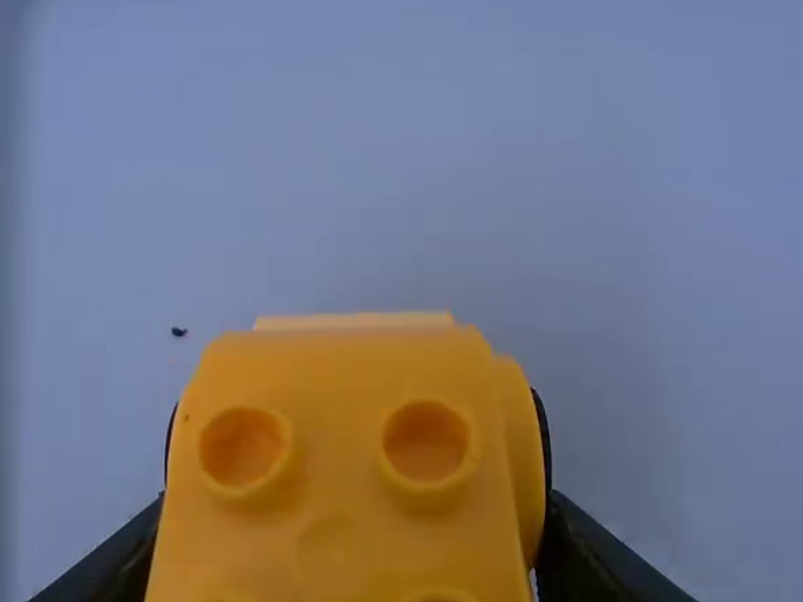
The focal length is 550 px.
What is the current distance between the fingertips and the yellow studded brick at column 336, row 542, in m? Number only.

0.034

